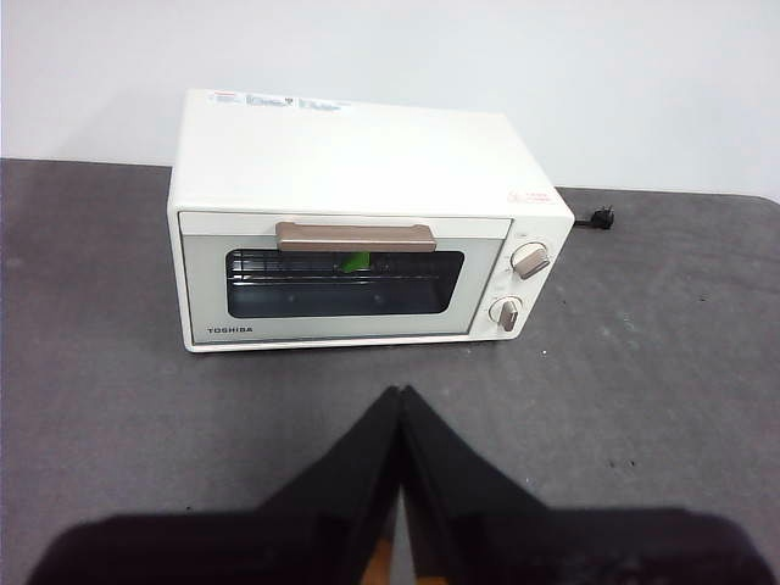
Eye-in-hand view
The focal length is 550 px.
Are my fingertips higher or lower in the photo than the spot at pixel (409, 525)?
higher
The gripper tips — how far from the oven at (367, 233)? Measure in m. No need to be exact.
0.35 m
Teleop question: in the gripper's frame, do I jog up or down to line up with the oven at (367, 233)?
down
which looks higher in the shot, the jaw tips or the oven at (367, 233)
the oven at (367, 233)
